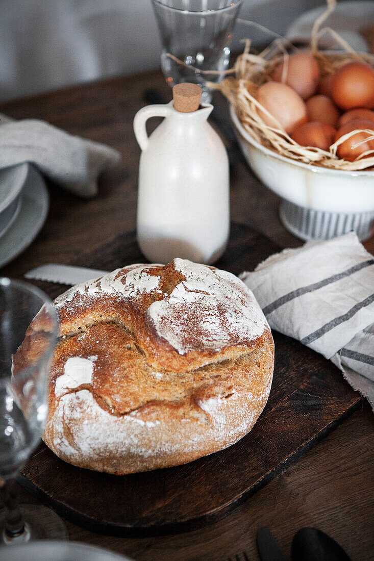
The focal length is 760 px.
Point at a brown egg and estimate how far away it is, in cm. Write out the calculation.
Location: (280, 105)
Opposite edges: (259, 86), (300, 123)
Apparent span = √((300 − 259)² + (123 − 86)²) = 55 px
Actual span ≈ 5.9 cm
Distance from the camera = focal length × actual span ÷ apparent span = 760 × 5.9 ÷ 55 = 81.5 cm
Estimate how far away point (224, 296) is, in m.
0.71
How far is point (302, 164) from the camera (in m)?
0.79
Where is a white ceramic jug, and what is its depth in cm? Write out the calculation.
Location: (182, 185)
Opposite edges: (176, 86), (185, 258)
Apparent span = √((185 − 176)² + (258 − 86)²) = 172 px
Actual span ≈ 17.5 cm
Distance from the camera = focal length × actual span ÷ apparent span = 760 × 17.5 ÷ 172 = 77.3 cm
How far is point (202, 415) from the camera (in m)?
0.65
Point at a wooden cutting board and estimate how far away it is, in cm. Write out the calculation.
Location: (214, 473)
Opposite edges: (79, 524), (309, 350)
Apparent span = √((309 − 79)² + (524 − 350)²) = 288 px
Actual span ≈ 25.2 cm
Distance from the camera = focal length × actual span ÷ apparent span = 760 × 25.2 ÷ 288 = 66.5 cm
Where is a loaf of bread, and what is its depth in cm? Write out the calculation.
Location: (155, 366)
Opposite edges: (47, 422), (263, 317)
Apparent span = √((263 − 47)² + (422 − 317)²) = 240 px
Actual span ≈ 21.0 cm
Distance from the camera = focal length × actual span ÷ apparent span = 760 × 21.0 ÷ 240 = 66.5 cm
